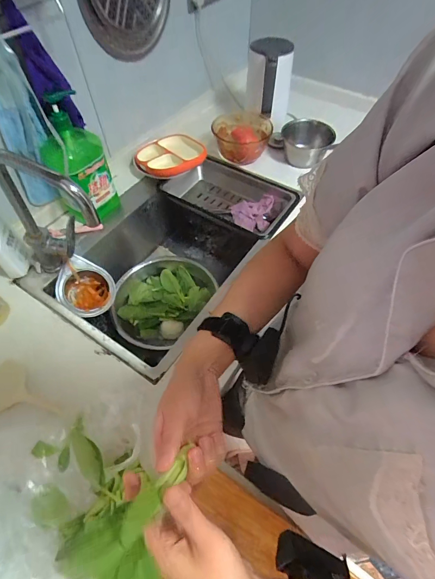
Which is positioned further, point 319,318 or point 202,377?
point 202,377

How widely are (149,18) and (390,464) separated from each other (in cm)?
96.0

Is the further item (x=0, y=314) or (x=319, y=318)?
(x=0, y=314)

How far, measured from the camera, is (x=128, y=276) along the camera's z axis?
35.30 inches

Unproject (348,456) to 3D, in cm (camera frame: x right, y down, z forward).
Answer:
(10.9, 13.9, 26.1)

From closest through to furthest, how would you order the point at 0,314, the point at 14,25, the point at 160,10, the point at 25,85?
the point at 14,25, the point at 25,85, the point at 0,314, the point at 160,10

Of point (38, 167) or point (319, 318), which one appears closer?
point (319, 318)

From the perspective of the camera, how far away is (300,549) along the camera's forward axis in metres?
0.320

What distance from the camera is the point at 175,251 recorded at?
1.039 meters

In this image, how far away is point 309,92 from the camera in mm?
1072

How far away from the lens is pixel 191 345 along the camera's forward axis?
1.225 ft

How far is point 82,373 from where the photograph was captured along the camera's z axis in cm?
62.2

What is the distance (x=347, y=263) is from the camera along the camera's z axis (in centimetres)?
25.0

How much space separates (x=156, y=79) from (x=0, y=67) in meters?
0.511

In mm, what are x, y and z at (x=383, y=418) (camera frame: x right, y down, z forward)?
(118, 92, 224)

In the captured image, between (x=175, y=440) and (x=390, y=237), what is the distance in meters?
0.261

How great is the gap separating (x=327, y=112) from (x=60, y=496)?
1.312 metres

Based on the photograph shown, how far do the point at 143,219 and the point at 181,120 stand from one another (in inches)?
13.91

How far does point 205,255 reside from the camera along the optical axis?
1034 mm

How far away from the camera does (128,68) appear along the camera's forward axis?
0.786 metres

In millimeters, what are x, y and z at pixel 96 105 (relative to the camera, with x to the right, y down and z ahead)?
(-323, -494, 842)

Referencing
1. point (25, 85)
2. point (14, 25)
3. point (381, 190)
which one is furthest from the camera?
point (25, 85)

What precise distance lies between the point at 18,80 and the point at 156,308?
0.568m
